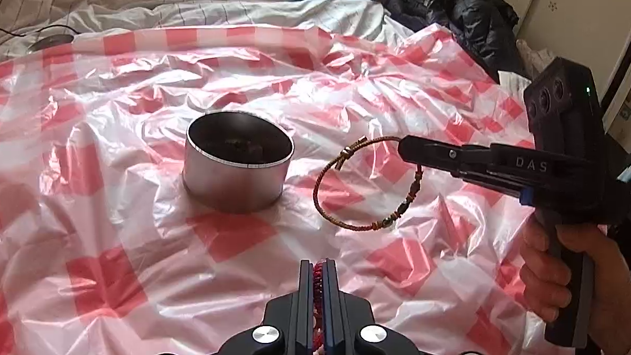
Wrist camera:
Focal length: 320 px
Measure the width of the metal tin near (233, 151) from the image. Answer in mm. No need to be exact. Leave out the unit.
89
